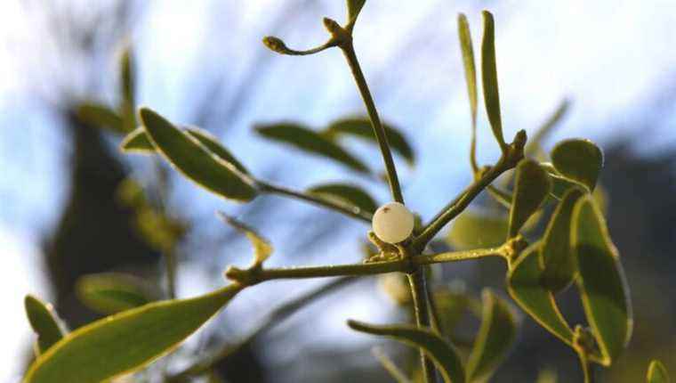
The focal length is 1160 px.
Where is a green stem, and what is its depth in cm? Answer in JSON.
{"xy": [373, 118], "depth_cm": 24.4}
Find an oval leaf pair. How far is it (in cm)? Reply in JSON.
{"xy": [600, 281], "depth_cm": 21.4}
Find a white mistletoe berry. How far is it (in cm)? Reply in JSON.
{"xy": [392, 223], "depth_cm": 24.1}
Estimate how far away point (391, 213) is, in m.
0.242
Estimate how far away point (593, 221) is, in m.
0.207
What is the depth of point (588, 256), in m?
0.212
